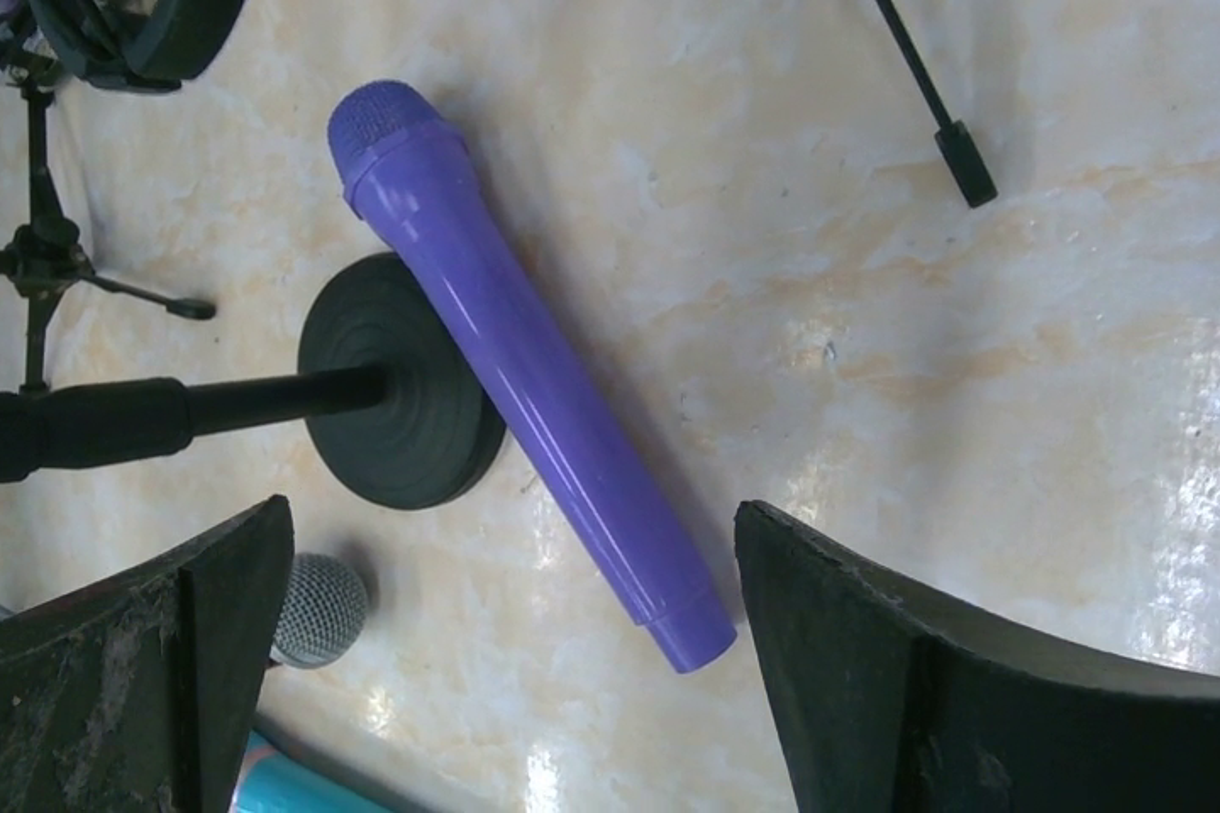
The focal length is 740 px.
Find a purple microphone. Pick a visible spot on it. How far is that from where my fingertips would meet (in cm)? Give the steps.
Where the fingertips would meet: at (513, 513), depth: about 14.9 cm
Purple microphone: at (399, 151), depth: about 25.1 cm
Ahead = object depth - fingertip depth = 25.1 - 14.9 = 10.2 cm
Right of the fingertips: about -4.2 cm
Down from the fingertips: about -11.0 cm
Distance = sqrt(ahead^2 + right^2 + down^2) = sqrt(10.2^2 + (-4.2)^2 + (-11.0)^2) = 15.6 cm
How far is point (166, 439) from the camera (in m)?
0.22
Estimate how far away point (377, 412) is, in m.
0.30
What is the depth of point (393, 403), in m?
0.30
